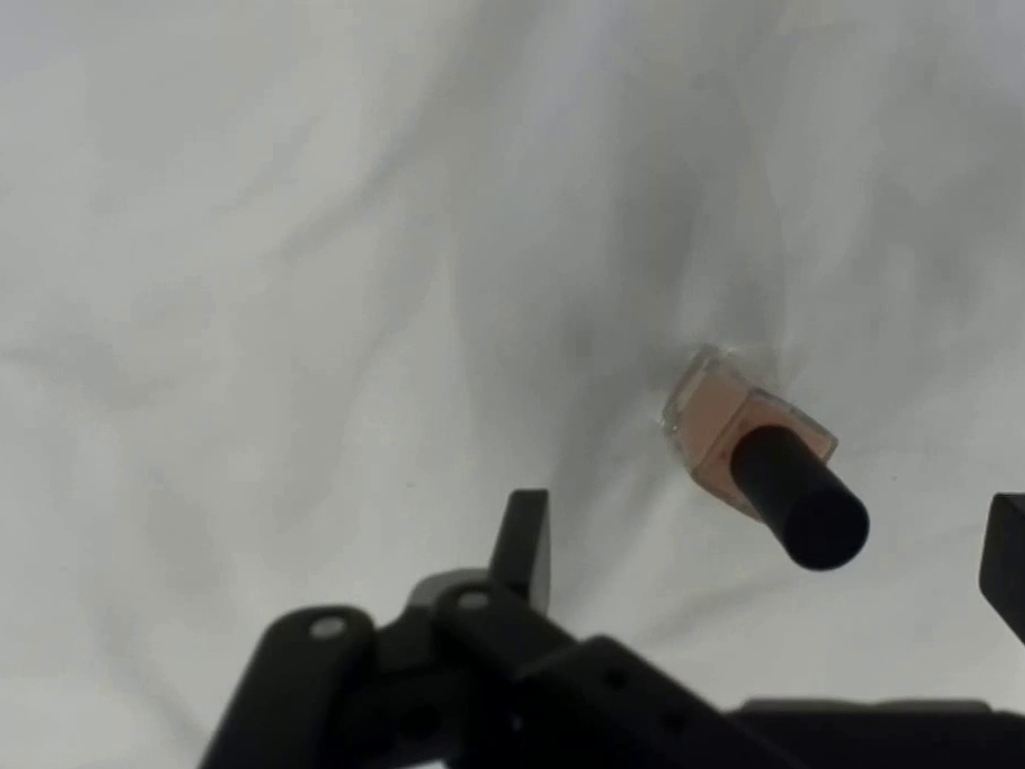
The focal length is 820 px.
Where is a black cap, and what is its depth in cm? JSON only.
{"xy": [802, 499], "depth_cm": 16.3}
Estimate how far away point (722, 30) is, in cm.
19.8
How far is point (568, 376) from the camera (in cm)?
22.0
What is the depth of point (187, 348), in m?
0.204
